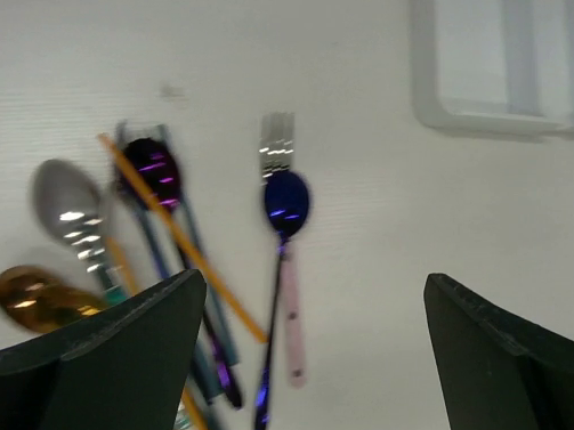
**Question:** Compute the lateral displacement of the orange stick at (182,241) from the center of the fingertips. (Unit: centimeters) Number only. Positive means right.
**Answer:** -10.0

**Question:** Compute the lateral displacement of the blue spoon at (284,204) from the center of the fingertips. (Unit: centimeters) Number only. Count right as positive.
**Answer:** -3.0

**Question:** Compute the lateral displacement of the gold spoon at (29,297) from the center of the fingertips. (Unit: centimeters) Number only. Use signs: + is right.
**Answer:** -18.1

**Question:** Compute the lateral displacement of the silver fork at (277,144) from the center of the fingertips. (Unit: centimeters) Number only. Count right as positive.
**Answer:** -3.8

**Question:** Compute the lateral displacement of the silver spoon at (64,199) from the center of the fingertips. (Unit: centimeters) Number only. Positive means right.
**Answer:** -17.4

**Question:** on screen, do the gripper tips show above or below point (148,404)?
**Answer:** above

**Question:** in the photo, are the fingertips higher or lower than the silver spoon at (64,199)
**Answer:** lower

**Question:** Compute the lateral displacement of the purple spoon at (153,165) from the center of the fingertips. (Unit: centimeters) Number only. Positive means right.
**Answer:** -11.5

